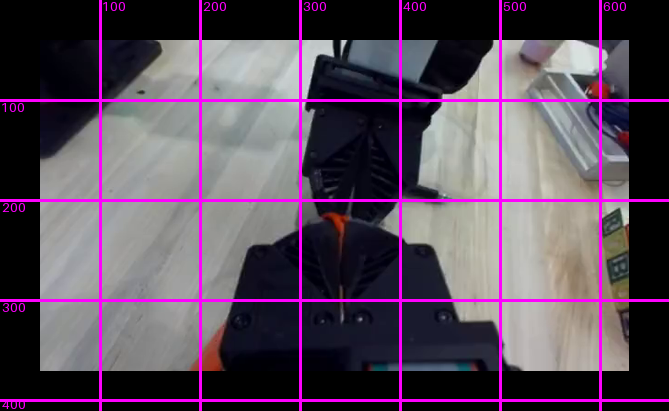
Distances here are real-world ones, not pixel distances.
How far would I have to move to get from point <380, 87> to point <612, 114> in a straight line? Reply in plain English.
The Euclidean distance from point <380, 87> to point <612, 114> measures 41.5 cm.
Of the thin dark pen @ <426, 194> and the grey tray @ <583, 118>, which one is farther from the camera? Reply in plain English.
Between the grey tray @ <583, 118> and the thin dark pen @ <426, 194>, the one lying at greater depth is the grey tray.
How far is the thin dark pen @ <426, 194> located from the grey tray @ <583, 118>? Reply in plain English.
Between the thin dark pen @ <426, 194> and the grey tray @ <583, 118>, the distance is 29.3 cm.
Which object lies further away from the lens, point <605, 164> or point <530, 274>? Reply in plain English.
Comparing point <605, 164> with point <530, 274>, the object at greater depth is point <605, 164>.
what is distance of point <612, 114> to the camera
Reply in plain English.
Seen from the camera, point <612, 114> lies at a depth of 46.5 cm.
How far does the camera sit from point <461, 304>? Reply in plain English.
Seen from the camera, point <461, 304> lies at a depth of 32.2 cm.
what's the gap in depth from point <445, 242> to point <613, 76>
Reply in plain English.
Depth-wise, point <613, 76> exceeds point <445, 242> by 15.7 cm.
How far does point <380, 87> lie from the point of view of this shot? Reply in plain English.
Along the camera's viewing axis, point <380, 87> is 24.3 cm out.
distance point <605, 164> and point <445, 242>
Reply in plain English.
Taking depth into account, point <605, 164> and point <445, 242> are 26.0 cm apart.
